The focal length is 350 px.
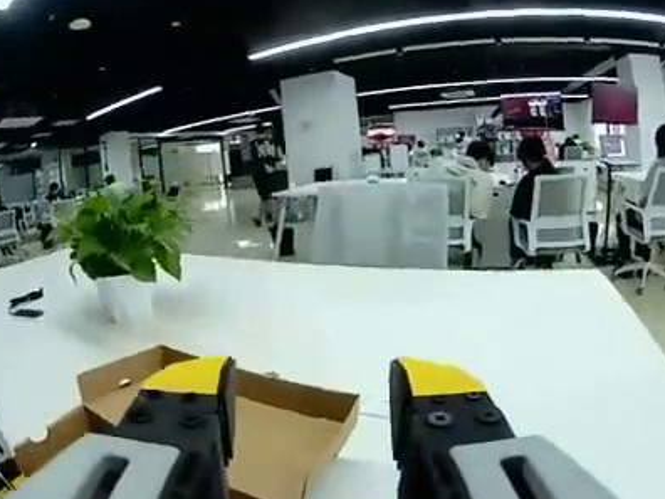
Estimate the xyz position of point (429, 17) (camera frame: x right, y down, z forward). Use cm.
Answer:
(106.0, -232.9, 297.8)

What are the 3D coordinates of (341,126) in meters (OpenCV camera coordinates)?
(0.162, -1.874, 5.216)

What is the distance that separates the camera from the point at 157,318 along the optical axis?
0.790 metres

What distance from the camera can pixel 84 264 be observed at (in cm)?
67.5

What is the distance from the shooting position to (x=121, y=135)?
4370 mm

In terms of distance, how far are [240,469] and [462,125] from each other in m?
4.972

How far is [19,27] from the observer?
1.706 meters

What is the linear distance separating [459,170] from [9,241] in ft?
18.196

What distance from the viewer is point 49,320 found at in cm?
72.4

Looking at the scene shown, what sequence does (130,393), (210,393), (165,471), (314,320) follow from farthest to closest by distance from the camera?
1. (314,320)
2. (130,393)
3. (210,393)
4. (165,471)

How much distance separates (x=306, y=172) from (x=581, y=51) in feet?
15.867

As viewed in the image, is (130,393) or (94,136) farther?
(94,136)

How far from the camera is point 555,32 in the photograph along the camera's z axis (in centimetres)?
330.1

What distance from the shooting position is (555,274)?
84.2cm

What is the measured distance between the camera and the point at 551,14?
102.92 inches

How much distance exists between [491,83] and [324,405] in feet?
17.580

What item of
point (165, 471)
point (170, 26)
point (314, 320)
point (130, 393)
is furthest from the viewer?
point (170, 26)

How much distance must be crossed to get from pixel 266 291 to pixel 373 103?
451.0 centimetres

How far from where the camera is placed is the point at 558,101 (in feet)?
8.211

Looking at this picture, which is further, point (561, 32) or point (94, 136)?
point (94, 136)

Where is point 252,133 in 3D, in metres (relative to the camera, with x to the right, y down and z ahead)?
(-1.149, -1.673, 4.849)

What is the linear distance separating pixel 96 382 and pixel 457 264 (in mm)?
2560

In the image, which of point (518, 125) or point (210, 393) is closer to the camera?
point (210, 393)
